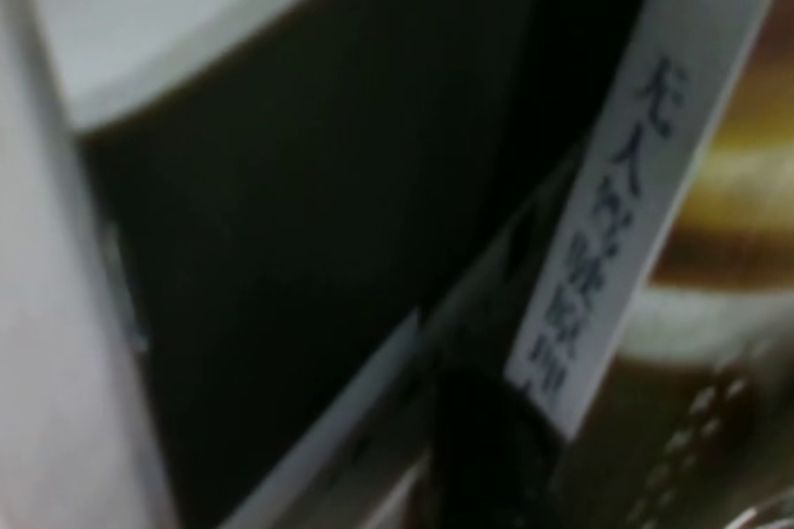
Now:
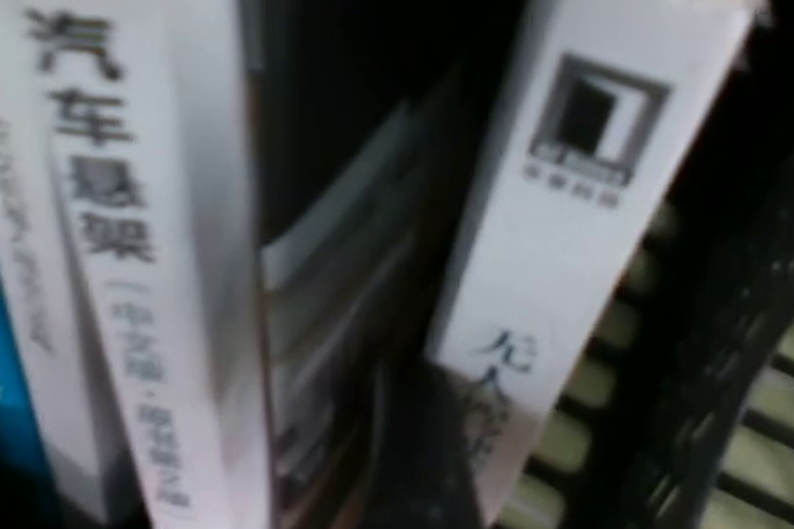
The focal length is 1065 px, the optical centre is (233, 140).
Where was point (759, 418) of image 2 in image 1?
out of view
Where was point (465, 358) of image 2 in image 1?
moved
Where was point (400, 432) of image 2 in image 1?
on the gripper
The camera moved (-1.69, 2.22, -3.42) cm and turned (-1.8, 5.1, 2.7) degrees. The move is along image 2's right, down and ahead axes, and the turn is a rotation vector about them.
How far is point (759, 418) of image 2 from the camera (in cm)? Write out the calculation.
Match in image 1: out of view, so can't triangulate
Depth ≈ 32.6 cm
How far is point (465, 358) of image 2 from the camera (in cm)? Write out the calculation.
Match in image 1: it moved, so can't triangulate
Depth ≈ 11.3 cm
